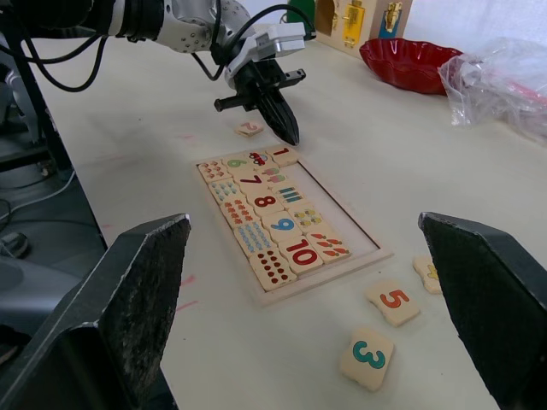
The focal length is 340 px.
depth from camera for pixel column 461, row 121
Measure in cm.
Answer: 50.1
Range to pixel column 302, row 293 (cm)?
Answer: 25.3
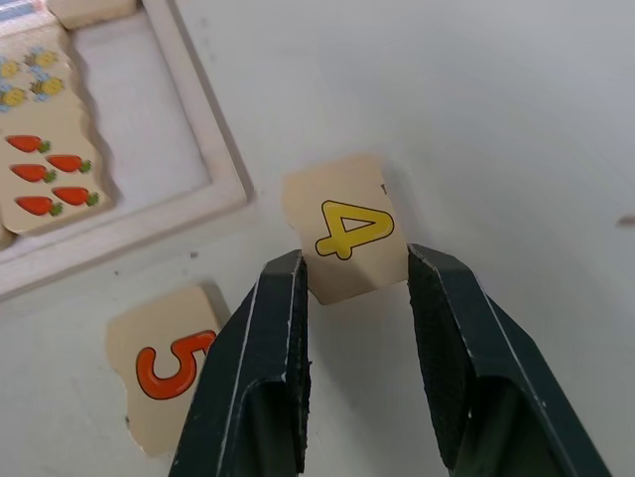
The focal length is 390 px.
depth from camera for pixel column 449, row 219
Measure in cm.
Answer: 11.7
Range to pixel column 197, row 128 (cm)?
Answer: 12.3
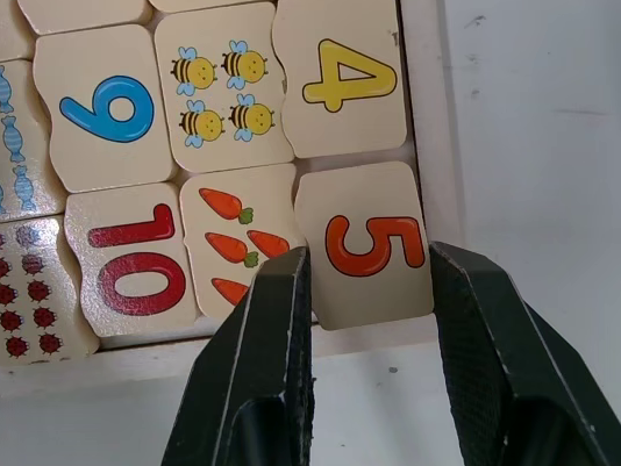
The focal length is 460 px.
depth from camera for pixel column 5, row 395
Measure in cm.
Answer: 12.3
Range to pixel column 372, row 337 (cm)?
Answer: 11.4
